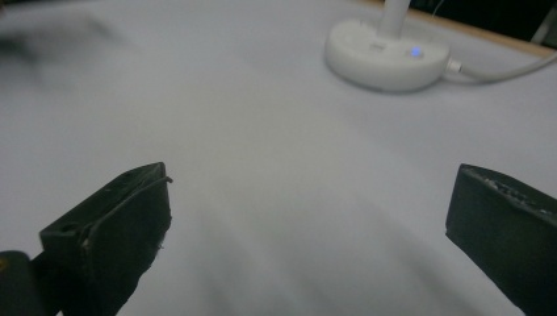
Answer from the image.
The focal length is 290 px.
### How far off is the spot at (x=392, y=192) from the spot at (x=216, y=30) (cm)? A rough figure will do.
29 cm

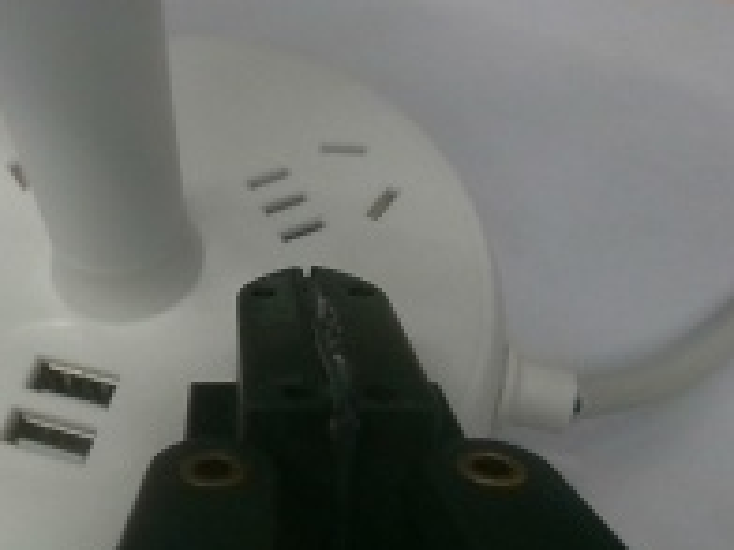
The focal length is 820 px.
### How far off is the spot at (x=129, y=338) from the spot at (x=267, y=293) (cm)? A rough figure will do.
2 cm

